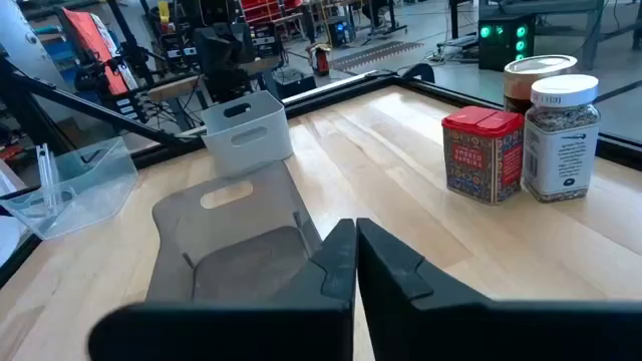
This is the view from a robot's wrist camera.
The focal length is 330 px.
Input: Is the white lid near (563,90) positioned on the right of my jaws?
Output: yes
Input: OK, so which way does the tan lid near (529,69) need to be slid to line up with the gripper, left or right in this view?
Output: left
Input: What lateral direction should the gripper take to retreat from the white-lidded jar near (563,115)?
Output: left
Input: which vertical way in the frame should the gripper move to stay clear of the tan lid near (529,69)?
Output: down
